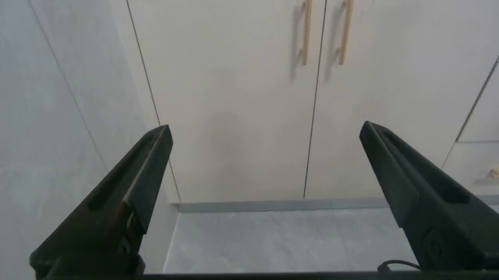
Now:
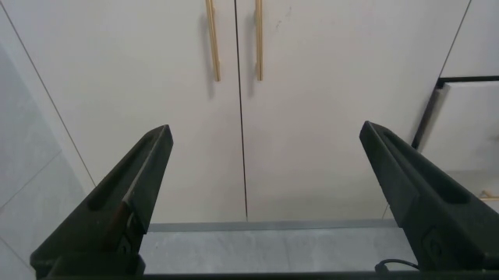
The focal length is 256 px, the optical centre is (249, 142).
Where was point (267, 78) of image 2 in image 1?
[346, 63]
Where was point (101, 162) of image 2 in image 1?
[180, 142]
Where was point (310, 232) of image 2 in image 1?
[356, 211]
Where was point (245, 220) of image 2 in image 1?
[302, 198]
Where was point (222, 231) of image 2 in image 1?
[275, 211]
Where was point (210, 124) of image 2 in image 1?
[286, 105]
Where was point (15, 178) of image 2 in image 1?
[121, 151]
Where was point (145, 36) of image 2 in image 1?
[244, 24]
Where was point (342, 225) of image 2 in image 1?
[386, 205]
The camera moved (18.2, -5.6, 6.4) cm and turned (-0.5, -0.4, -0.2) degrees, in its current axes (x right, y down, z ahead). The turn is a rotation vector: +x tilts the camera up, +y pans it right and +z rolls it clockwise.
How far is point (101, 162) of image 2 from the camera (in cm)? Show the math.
Same point in image 1: (180, 142)
Lens distortion: small
Corrected for the turn = (180, 142) rotated by (0.5, 0.4, 0.2) degrees = (182, 140)
Shift in x = 182 − 101 = 81 px
Pixels from centre = 182 − 249 = -67 px
Depth = (focal length × move right − pixels from centre × move ahead) ÷ shift = (256 × 18.2 − (-67) × 6.4) ÷ 81 = (4659.2 − (-428.8)) ÷ 81 = 5088 ÷ 81 = 62.8 cm
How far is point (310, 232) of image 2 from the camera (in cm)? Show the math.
Same point in image 1: (356, 211)
Lens distortion: small
Corrected for the turn = (356, 211) rotated by (0.5, 0.4, 0.2) degrees = (358, 209)
Shift in x = 358 − 310 = 48 px
Pixels from centre = 358 − 249 = 109 px
Depth = (focal length × move right − pixels from centre × move ahead) ÷ shift = (256 × 18.2 − 109 × 6.4) ÷ 48 = (4659.2 − 697.6) ÷ 48 = 3961.6 ÷ 48 = 82.5 cm
